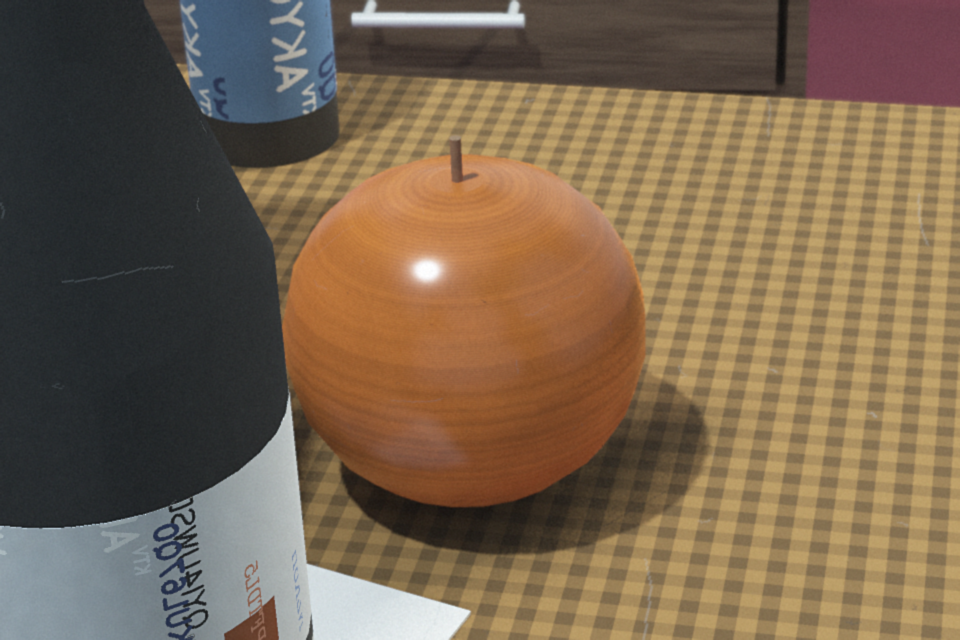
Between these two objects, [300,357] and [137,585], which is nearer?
[137,585]

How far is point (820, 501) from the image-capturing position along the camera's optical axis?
1.613 feet

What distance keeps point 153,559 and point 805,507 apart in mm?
222

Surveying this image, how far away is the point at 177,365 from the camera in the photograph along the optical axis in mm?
291

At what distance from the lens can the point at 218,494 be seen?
30.5cm

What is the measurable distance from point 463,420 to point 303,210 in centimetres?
18.4

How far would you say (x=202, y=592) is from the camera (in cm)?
31.0

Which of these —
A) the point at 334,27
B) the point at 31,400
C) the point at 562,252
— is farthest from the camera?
the point at 334,27

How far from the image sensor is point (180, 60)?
1.76m

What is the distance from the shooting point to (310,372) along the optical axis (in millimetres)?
467

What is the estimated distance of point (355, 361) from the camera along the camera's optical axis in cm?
45.7

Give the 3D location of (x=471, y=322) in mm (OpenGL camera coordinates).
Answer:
(-2, -1, -449)

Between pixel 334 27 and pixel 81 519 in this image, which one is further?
pixel 334 27

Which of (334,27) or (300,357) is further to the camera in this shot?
(334,27)

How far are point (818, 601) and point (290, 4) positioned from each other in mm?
257

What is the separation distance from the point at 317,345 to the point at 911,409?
15.2 centimetres

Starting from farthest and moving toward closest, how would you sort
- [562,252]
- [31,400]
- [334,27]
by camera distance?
[334,27]
[562,252]
[31,400]

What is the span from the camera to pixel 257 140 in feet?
2.11

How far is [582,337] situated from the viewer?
45.8 centimetres

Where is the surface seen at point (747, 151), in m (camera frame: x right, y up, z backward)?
(0.080, 0.050, -0.645)

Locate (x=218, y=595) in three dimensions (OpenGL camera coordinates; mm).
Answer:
(-38, -40, -312)

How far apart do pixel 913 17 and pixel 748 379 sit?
7.317 ft

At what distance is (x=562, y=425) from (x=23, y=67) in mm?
207
